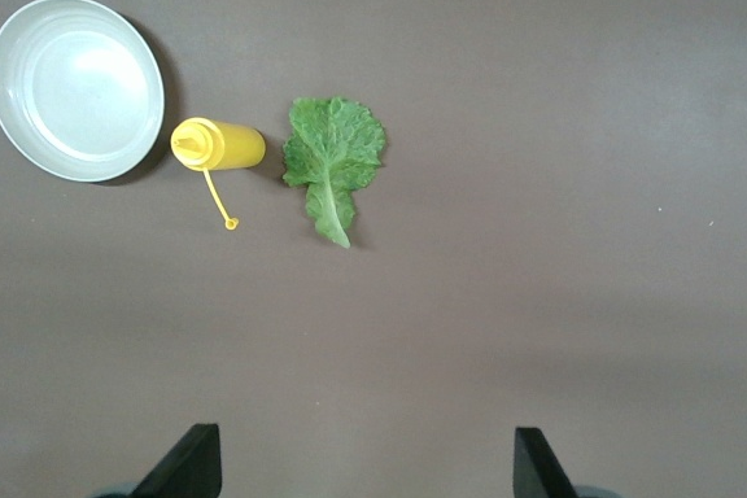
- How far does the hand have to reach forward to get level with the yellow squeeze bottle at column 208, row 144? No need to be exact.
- 12 inches
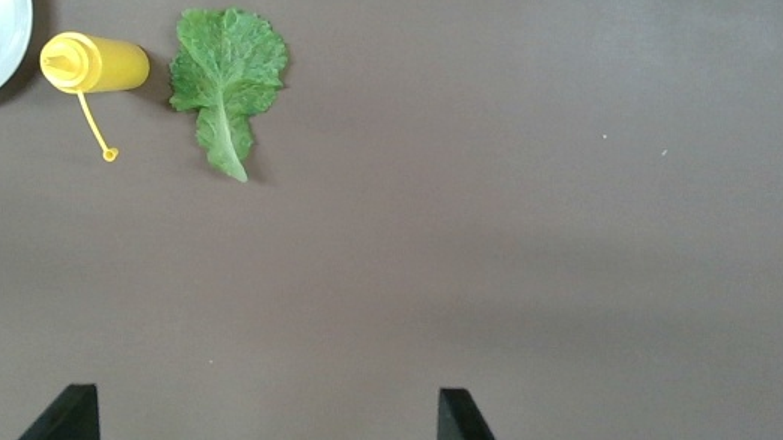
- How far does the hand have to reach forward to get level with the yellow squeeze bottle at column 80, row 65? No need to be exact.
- 12 inches
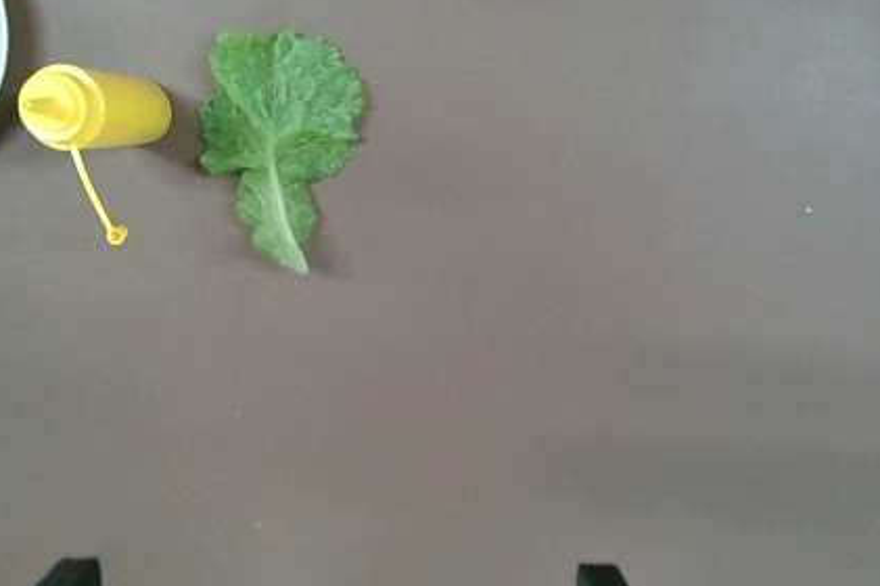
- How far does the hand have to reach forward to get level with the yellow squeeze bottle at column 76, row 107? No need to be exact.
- 12 inches
